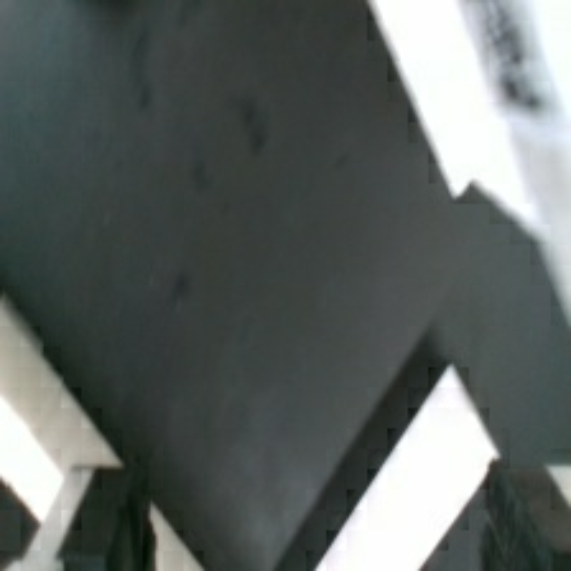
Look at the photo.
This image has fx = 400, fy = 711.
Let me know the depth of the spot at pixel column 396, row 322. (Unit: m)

The spot at pixel column 396, row 322 sits about 0.218 m away.

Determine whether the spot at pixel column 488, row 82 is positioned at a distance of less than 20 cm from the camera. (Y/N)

Y.

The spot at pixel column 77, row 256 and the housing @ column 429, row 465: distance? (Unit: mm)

Around 190 mm.

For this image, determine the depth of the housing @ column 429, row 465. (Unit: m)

The housing @ column 429, row 465 sits about 0.204 m away.

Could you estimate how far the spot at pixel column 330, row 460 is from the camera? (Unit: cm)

Roughly 23.3 cm.

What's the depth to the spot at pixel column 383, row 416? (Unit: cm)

Somewhere near 22.8 cm.

